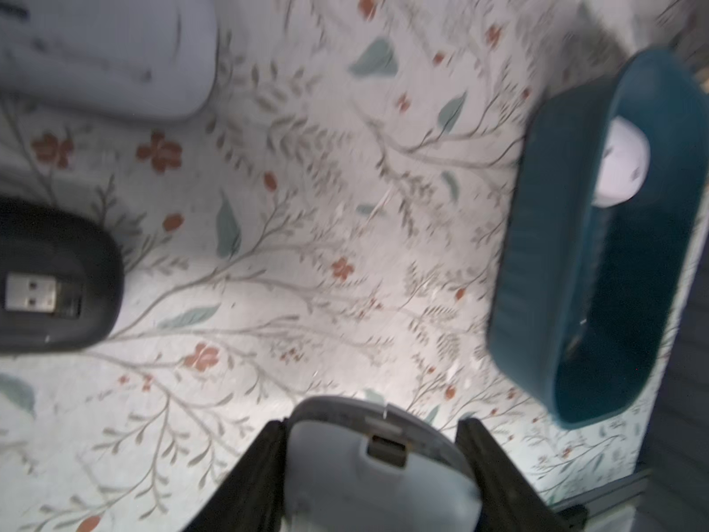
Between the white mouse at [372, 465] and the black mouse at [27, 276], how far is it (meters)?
0.133 m
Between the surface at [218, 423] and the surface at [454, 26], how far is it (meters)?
0.264 m
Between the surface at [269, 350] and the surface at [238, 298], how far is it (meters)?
0.035 m
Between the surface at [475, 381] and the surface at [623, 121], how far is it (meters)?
0.233 m
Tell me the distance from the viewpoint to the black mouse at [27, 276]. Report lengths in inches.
4.4 in
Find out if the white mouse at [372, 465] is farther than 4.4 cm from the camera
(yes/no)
Yes
